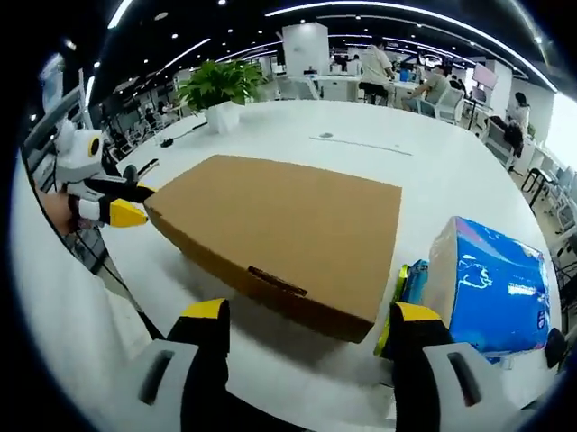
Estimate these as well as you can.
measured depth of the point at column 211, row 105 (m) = 0.571
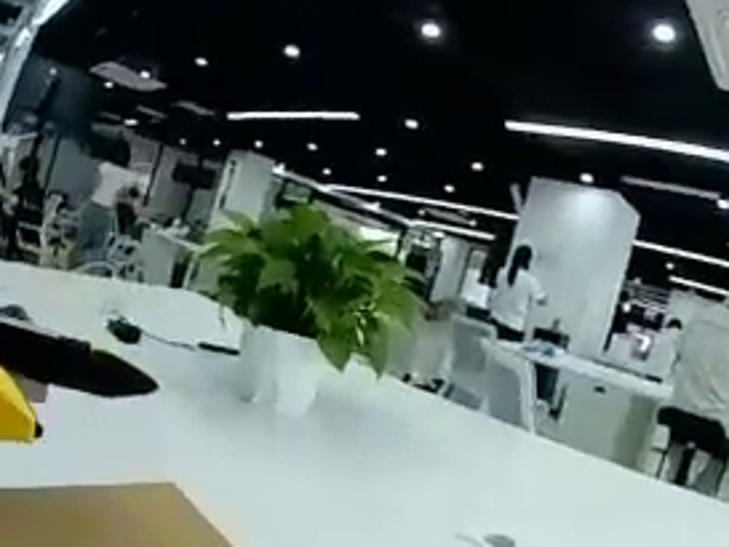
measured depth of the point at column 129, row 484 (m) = 0.321
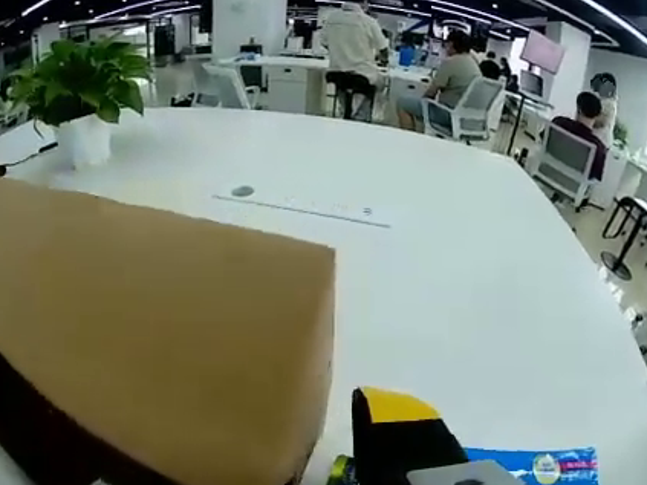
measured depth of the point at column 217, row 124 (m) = 0.870
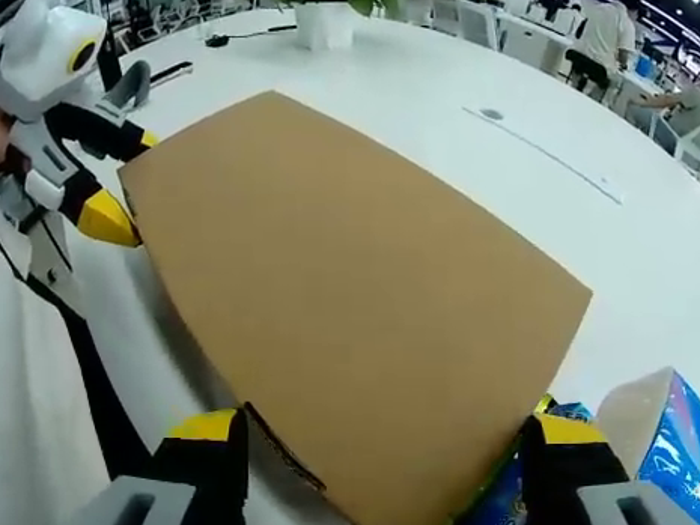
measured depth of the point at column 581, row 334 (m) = 0.215
